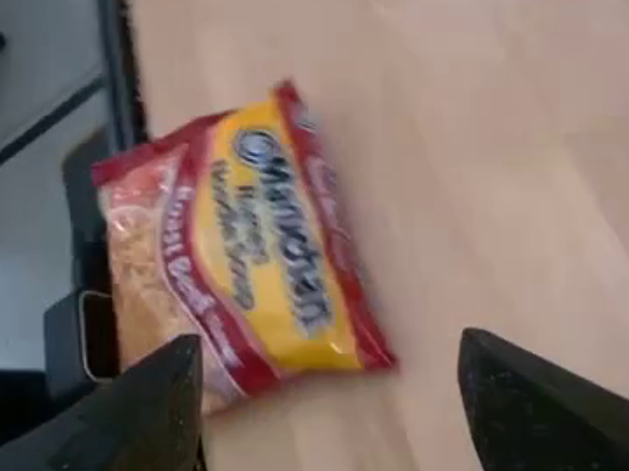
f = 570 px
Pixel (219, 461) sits 25.0 centimeters from the camera.
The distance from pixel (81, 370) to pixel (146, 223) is 6.9 centimeters.
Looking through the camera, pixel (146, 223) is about 25.3 centimeters away.
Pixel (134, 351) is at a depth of 23.6 centimeters.
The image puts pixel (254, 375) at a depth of 22.1 centimeters.
